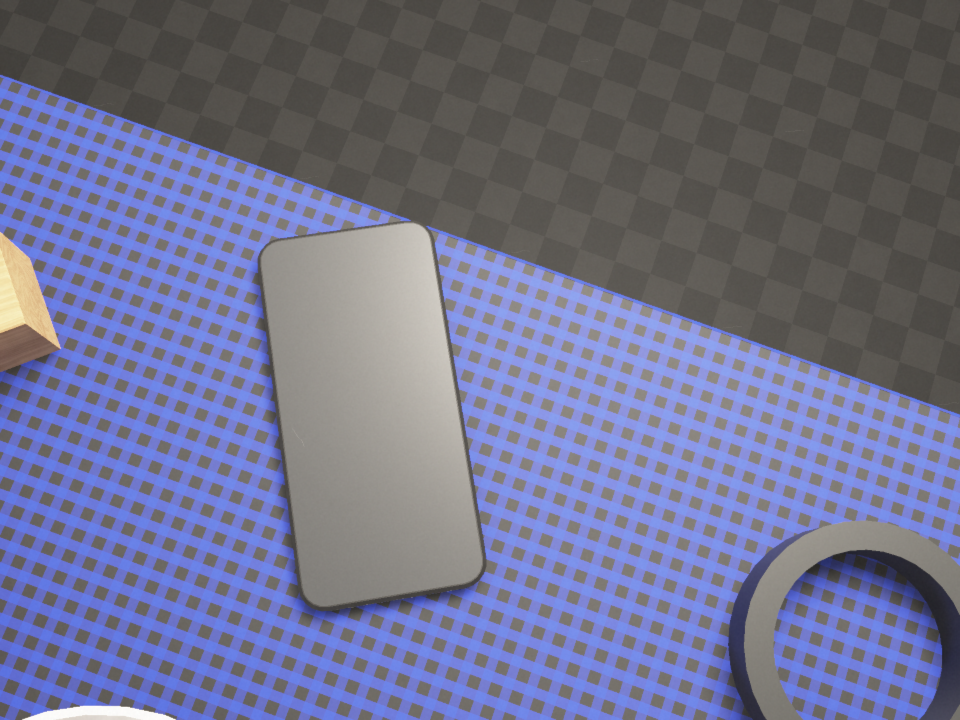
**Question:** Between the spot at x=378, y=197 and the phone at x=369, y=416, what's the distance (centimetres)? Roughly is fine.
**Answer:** Approximately 103 centimeters.

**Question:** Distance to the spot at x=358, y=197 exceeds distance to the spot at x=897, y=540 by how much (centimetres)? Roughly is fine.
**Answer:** By about 102 centimeters.

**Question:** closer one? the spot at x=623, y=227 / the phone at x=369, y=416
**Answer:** The phone at x=369, y=416 is closer.

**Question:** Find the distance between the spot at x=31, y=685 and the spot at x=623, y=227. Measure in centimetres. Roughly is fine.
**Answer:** Around 113 centimeters, point to point.

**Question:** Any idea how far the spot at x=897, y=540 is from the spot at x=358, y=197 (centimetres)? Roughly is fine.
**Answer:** It comes to 110 centimeters.

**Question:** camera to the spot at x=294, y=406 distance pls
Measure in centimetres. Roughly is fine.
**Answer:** Around 46 centimeters.

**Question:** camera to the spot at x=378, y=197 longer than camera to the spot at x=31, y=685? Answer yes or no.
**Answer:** yes

